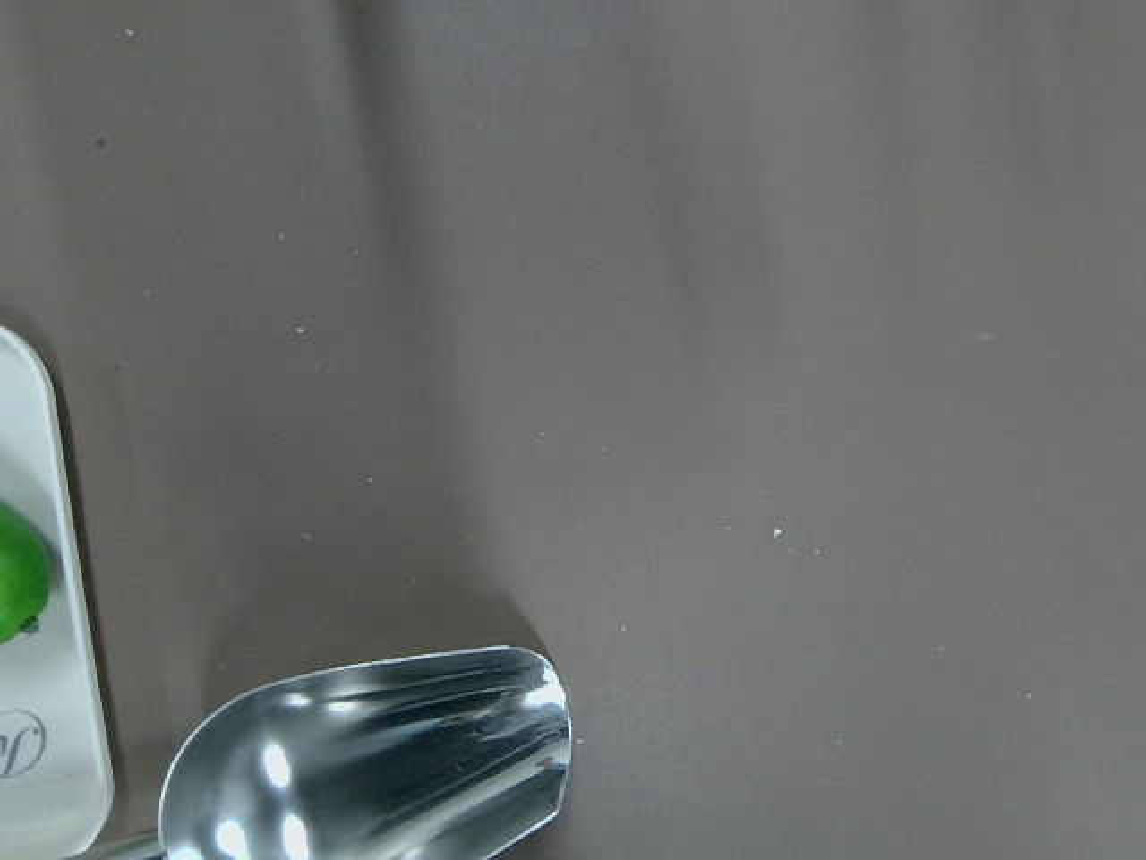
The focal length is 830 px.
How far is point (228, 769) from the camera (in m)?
0.301
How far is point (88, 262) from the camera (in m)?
0.321
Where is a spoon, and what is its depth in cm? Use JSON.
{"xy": [432, 756], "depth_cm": 31.8}
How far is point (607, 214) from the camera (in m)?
0.317
